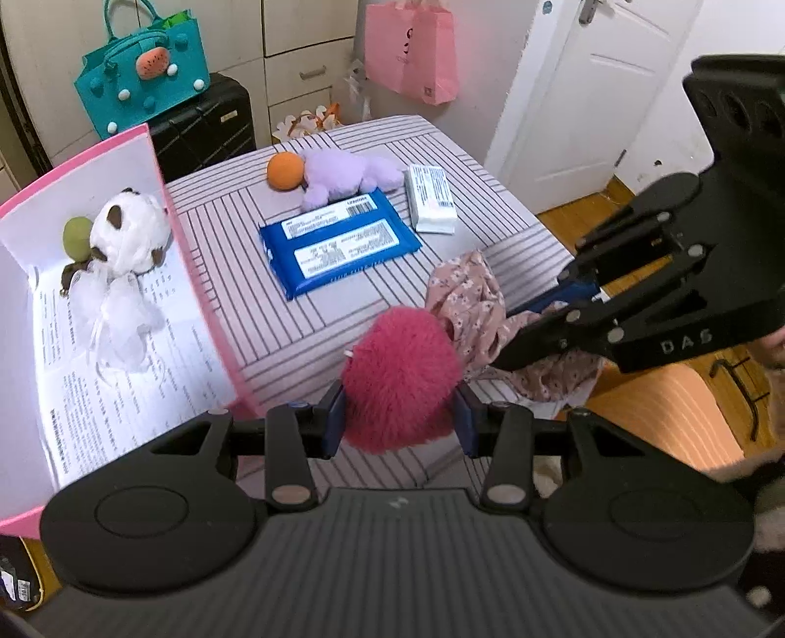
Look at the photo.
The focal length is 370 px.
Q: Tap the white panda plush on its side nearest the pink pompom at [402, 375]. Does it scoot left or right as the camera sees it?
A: left
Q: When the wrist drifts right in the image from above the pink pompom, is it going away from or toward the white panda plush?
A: away from
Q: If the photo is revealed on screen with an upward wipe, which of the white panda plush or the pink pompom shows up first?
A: the pink pompom
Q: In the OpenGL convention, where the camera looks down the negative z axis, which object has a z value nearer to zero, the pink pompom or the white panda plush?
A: the pink pompom
